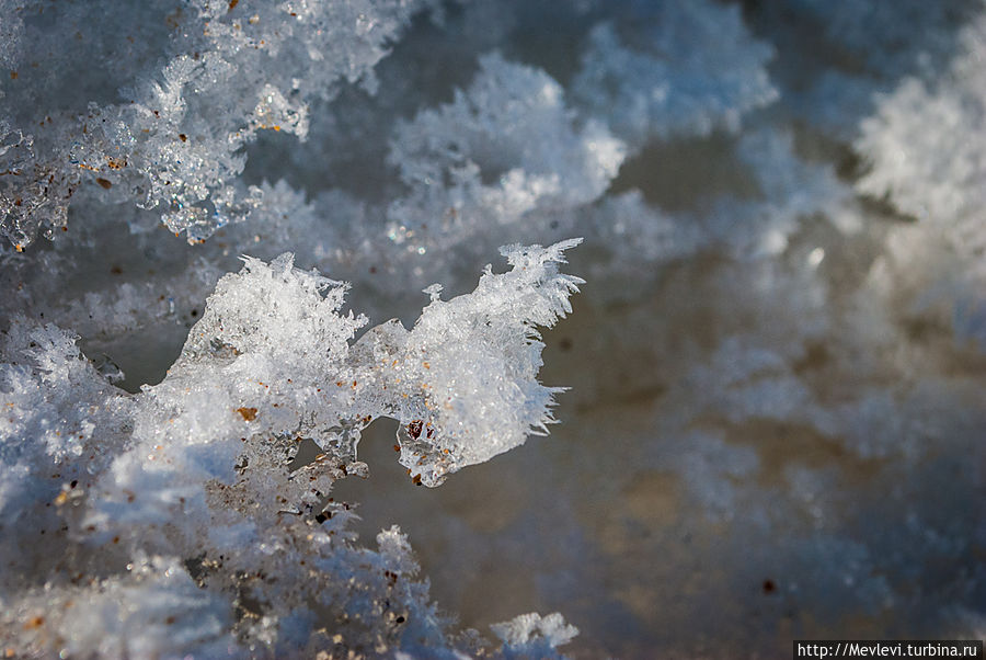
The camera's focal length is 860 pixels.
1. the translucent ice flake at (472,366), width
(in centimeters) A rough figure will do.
2
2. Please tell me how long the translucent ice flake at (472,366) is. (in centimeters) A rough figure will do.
3
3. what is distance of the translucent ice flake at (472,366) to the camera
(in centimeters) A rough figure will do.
9
